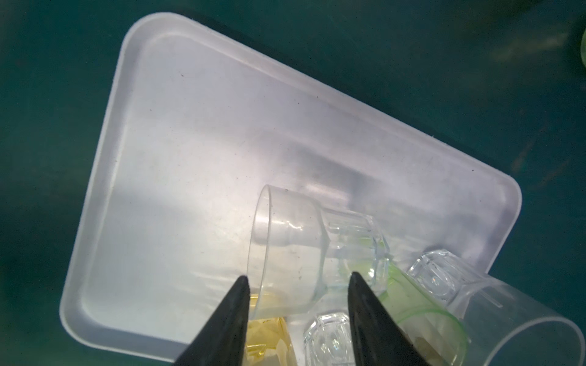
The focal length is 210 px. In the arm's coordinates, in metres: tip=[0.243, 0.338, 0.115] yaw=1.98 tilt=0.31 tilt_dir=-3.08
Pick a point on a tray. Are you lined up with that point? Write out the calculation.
Tray: at (218, 123)
Where the gripper would land: (280, 206)
Offset right in the image ≈ -0.051 m
Offset up in the image ≈ 0.071 m
Image right, in the arm's axes = (cos(yaw), sin(yaw)) = (cos(1.98), sin(1.98)) = (-0.398, 0.917)
Image up, in the arm's axes = (-sin(yaw), cos(yaw)) = (-0.917, -0.398)
Move = offset right × image right + offset up × image up = -0.051 × (-0.398, 0.917) + 0.071 × (-0.917, -0.398) = (-0.045, -0.075) m
Goal = tip + move = (0.243, 0.338) + (-0.045, -0.075) = (0.198, 0.263) m
Length of the move = √((-0.045)² + (-0.075)²) = 0.087 m
Lined up (within 0.02 m)? 0.087 ≥ 0.02, so no
